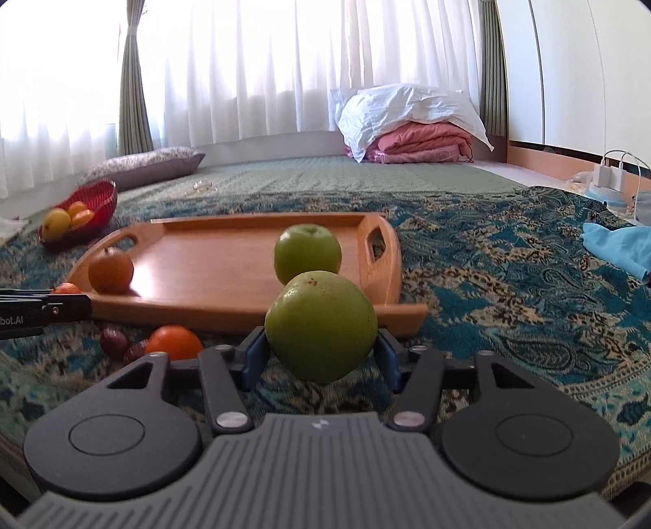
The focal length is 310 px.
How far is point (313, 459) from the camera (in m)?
0.046
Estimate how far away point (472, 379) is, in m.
0.079
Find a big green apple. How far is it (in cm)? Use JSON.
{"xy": [306, 247], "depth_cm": 23.8}
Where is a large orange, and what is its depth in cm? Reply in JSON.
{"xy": [179, 342], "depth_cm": 16.6}
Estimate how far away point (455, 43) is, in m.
1.349
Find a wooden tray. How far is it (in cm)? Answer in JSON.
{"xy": [204, 272], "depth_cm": 30.6}
